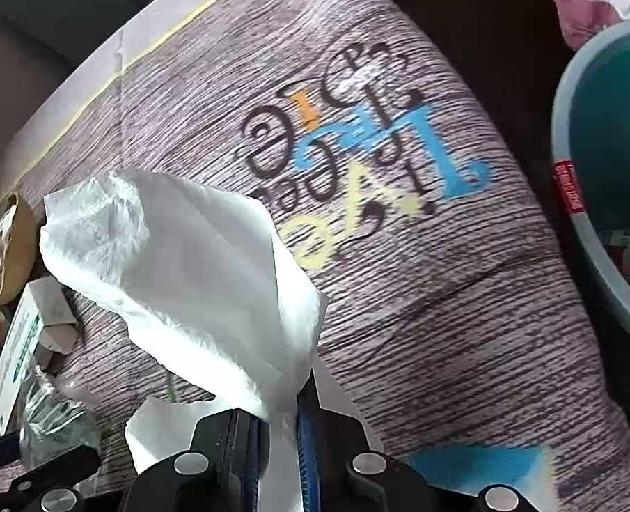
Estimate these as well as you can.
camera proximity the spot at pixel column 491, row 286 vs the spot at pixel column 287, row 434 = The spot at pixel column 287, row 434.
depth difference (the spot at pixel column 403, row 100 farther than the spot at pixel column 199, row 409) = 62 mm.
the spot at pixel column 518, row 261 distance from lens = 150 mm.
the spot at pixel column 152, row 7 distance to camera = 407 mm.
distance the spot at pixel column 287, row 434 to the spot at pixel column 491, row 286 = 91 mm.
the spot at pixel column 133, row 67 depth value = 357 mm.
